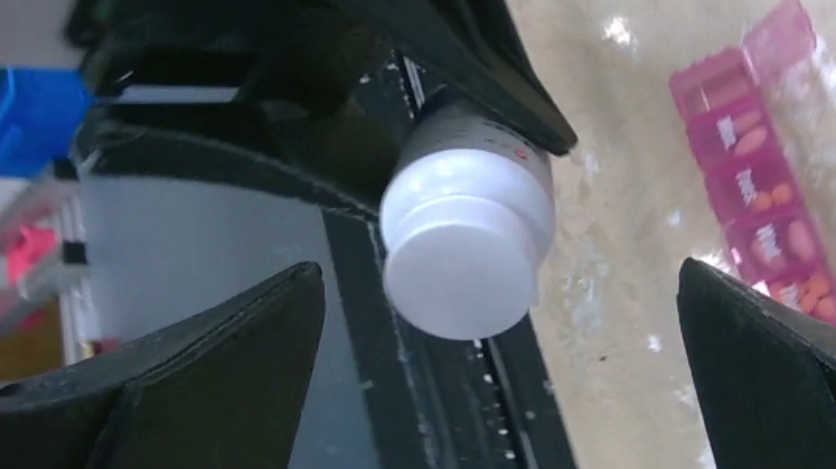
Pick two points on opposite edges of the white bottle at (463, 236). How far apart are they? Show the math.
True size ≈ 6.1 cm
Edge pixels: (423, 330), (509, 130)
Size in pixels = sqrt((509 - 423)^2 + (330 - 130)^2) = 218 px
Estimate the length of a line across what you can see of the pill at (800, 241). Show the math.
True size ≈ 1.8 cm
Edge pixels: (794, 222), (807, 260)
Size in pixels = sqrt((807 - 794)^2 + (260 - 222)^2) = 40 px
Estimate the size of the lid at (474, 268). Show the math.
True size ≈ 3.7 cm
Edge pixels: (386, 263), (535, 272)
Size in pixels = sqrt((535 - 386)^2 + (272 - 263)^2) = 149 px
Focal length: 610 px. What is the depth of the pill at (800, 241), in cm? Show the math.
Depth = focal length * true size / size in pixels = 610 * 1.8 / 40 = 27.4 cm
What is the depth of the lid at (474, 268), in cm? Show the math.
Depth = focal length * true size / size in pixels = 610 * 3.7 / 149 = 15.1 cm
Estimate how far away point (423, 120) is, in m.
0.195
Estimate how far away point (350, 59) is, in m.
0.222
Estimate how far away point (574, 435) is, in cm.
35.8
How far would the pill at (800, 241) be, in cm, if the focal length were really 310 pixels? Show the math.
Depth = focal length * true size / size in pixels = 310 * 1.8 / 40 = 13.9 cm
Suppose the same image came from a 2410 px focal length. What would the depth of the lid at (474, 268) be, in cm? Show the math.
Depth = focal length * true size / size in pixels = 2410 * 3.7 / 149 = 59.8 cm
